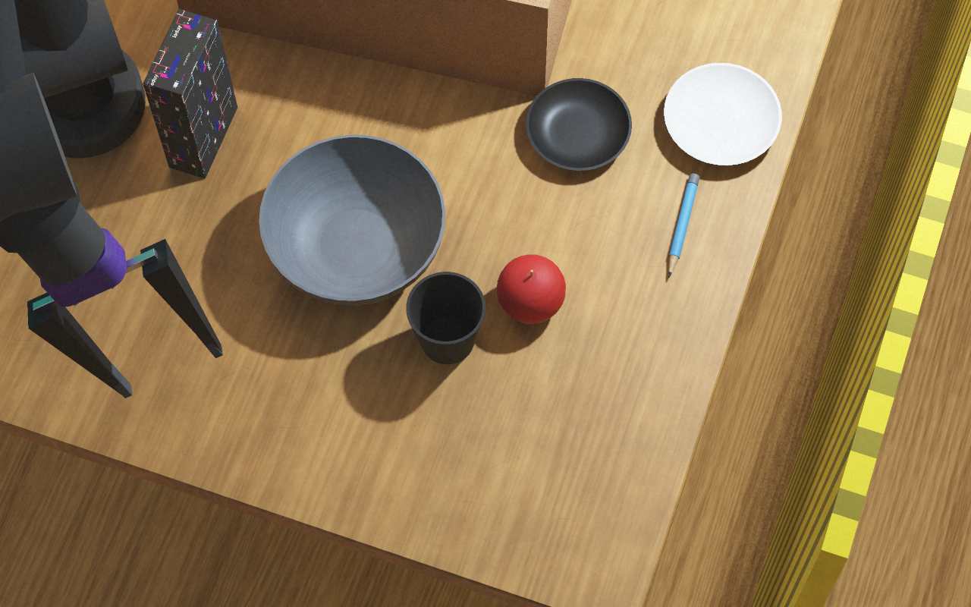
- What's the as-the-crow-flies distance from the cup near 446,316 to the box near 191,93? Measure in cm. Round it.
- In the real scene, the cup near 446,316 and the box near 191,93 are separated by 33 centimetres, point to point.
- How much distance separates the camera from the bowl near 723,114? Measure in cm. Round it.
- The image puts the bowl near 723,114 at a depth of 210 centimetres.
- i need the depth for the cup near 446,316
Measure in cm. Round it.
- Along the camera's viewing axis, the cup near 446,316 is 201 centimetres out.
